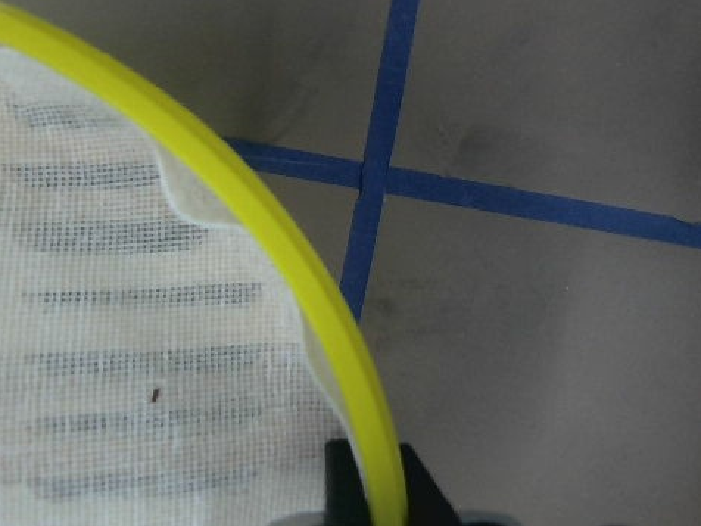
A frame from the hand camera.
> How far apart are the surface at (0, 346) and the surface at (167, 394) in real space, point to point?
Around 0.038 meters.
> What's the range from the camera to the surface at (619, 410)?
Around 0.273 meters.
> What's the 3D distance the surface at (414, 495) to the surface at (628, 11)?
Around 0.194 meters.
